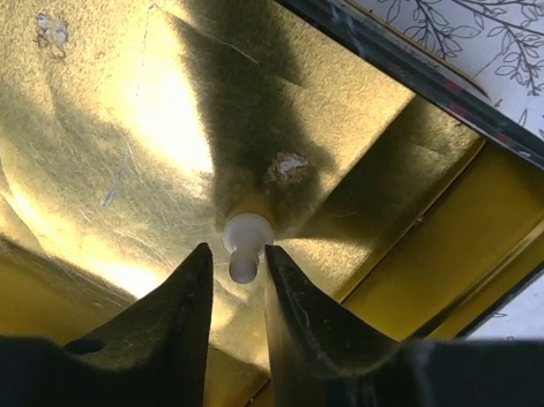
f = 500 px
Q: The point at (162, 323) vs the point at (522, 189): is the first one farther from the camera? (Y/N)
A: N
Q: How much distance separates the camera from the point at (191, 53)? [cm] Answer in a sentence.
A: Its depth is about 13.5 cm.
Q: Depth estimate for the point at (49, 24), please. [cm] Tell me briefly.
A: About 13.3 cm from the camera.
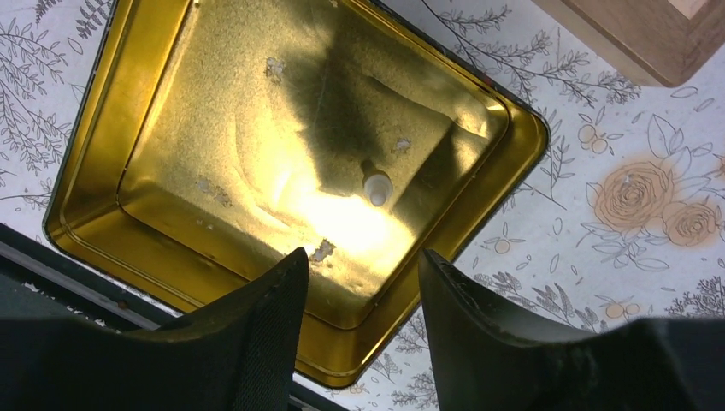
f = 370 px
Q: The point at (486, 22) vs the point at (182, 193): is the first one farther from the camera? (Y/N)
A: N
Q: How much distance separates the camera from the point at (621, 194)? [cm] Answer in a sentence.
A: Its depth is about 20.9 cm.
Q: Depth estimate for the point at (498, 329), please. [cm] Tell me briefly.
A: About 6.7 cm from the camera.
